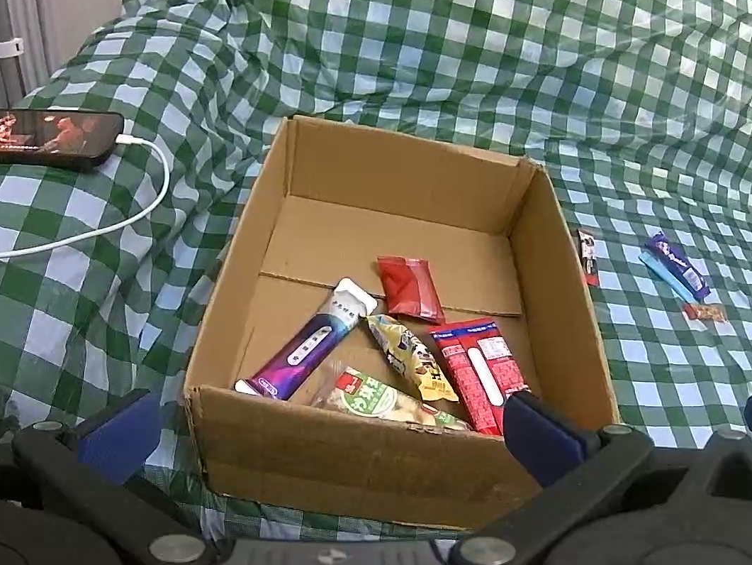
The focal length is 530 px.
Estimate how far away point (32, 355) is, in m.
0.291
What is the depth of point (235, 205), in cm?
61.4
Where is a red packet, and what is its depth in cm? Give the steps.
Pixel: (411, 294)
Edge pixels: (385, 294), (433, 285)
Apparent size = √((433 − 385)² + (294 − 285)²) = 49 px
Actual size ≈ 4.8 cm
Distance = focal length × actual size / apparent size = 530 × 4.8 / 49 = 51.9 cm
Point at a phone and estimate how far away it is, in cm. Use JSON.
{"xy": [76, 140], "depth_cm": 39.1}
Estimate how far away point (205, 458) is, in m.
0.332
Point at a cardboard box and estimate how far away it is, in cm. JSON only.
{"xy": [340, 194], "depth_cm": 58.3}
